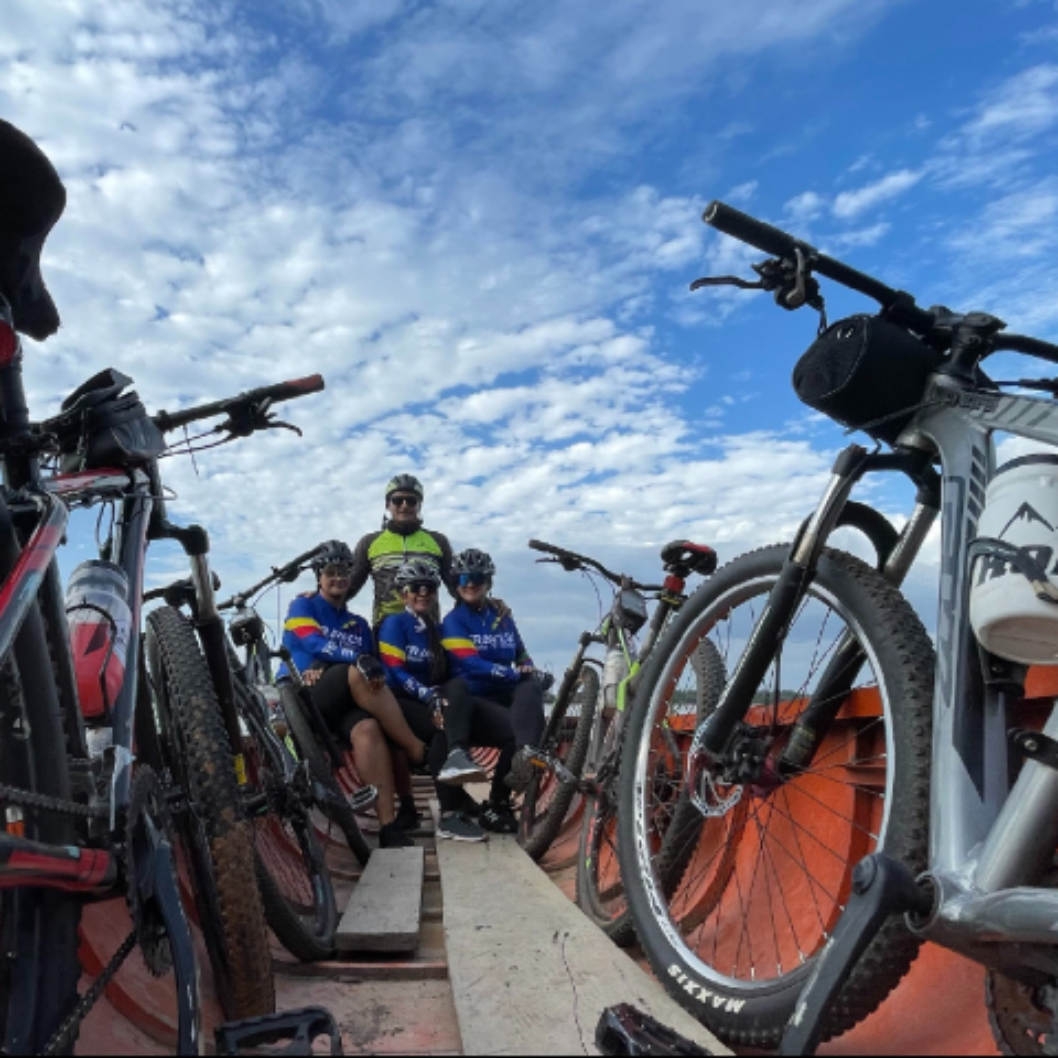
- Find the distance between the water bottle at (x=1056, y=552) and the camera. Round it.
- I'd estimate 101 centimeters.
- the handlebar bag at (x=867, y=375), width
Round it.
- Close to 17 centimeters.
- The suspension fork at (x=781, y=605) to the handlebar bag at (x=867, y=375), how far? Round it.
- It comes to 32 centimeters.
